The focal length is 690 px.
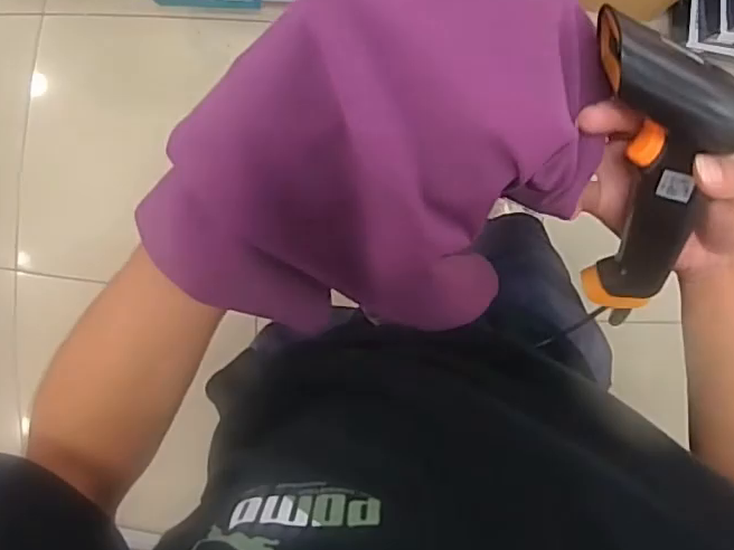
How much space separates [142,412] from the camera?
37.6 centimetres

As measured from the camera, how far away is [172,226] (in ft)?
1.12

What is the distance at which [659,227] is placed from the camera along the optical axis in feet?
1.13

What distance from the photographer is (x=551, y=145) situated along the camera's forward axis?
277 mm

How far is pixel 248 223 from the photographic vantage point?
1.085 feet

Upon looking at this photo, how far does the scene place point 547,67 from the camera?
271mm

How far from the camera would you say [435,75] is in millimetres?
256

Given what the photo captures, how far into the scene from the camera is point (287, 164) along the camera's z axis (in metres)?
0.31

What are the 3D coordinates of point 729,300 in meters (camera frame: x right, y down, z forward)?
(0.221, 0.021, 0.382)

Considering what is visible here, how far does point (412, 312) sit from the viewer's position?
399 mm
